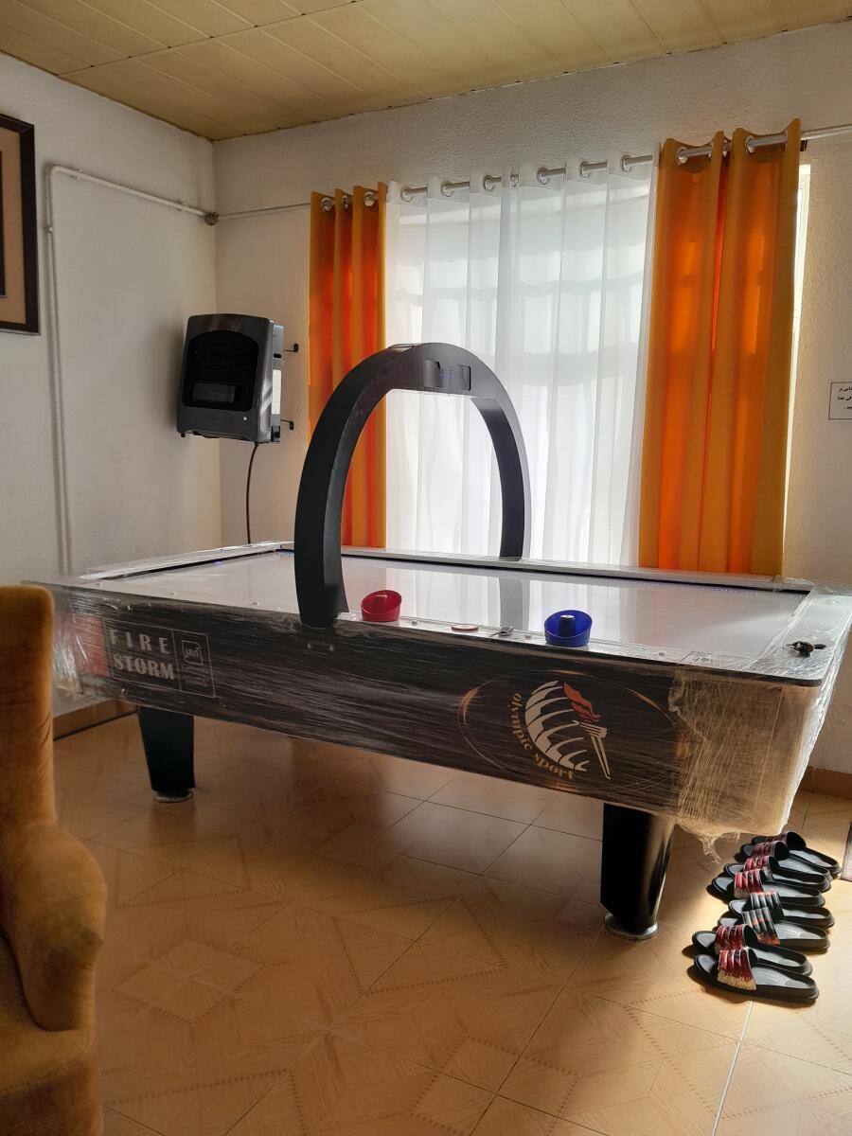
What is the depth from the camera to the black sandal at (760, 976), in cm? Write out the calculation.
Opposite edges: (691, 964), (817, 989)
Real size across the line of sight ≈ 30.8 cm
Size in the image = sqrt((817 - 691)^2 + (989 - 964)^2) = 128 px
Focal length ≈ 890 px
Depth = focal length * real size / size in the image = 890 * 30.8 / 128 = 214.2 cm
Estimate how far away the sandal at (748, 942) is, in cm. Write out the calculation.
Opposite edges: (691, 939), (810, 964)
Real size across the line of sight ≈ 30.4 cm
Size in the image = sqrt((810 - 691)^2 + (964 - 939)^2) = 122 px
Depth = focal length * real size / size in the image = 890 * 30.4 / 122 = 221.8 cm
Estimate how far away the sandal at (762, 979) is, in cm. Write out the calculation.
Opposite edges: (691, 962), (817, 986)
Real size across the line of sight ≈ 30.6 cm
Size in the image = sqrt((817 - 691)^2 + (986 - 962)^2) = 128 px
Depth = focal length * real size / size in the image = 890 * 30.6 / 128 = 212.8 cm
